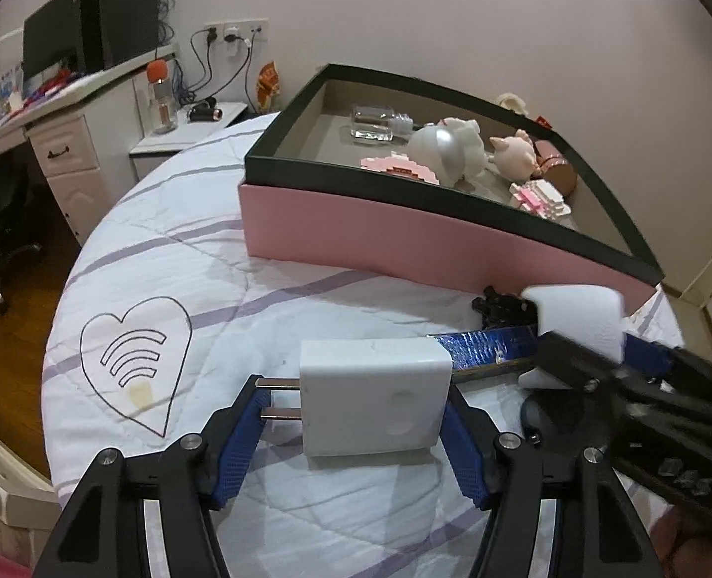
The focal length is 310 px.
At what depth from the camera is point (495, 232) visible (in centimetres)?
13.5

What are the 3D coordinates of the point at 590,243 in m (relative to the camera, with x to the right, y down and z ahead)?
(0.129, -0.026, 0.132)

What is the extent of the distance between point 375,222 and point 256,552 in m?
0.146

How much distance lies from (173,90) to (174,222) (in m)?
1.157

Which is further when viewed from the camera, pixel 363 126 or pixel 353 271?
pixel 363 126

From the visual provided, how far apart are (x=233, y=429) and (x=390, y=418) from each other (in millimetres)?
51

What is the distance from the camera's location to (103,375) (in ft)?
0.330

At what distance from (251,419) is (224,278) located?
0.080 metres

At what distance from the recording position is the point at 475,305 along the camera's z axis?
0.159 metres

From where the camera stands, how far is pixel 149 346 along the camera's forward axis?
0.115 metres

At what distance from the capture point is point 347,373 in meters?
0.091

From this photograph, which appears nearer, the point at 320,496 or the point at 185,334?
the point at 320,496

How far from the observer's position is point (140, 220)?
0.525ft

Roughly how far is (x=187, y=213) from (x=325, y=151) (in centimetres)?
12.4

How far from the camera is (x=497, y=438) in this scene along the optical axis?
7.3 centimetres

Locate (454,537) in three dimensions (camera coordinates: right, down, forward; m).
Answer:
(0.040, 0.098, 0.087)

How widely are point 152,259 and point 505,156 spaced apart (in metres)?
0.276

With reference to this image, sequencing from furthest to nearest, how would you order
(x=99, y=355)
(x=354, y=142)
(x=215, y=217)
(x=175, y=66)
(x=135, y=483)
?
(x=175, y=66) > (x=354, y=142) > (x=215, y=217) > (x=99, y=355) > (x=135, y=483)

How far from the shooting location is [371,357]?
9.4 centimetres

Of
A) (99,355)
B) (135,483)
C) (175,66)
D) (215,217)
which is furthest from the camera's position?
(175,66)

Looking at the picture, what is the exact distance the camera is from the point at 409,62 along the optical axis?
33.66 inches

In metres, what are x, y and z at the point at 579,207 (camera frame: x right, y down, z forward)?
(0.228, -0.085, 0.246)

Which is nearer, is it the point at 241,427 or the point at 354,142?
the point at 241,427
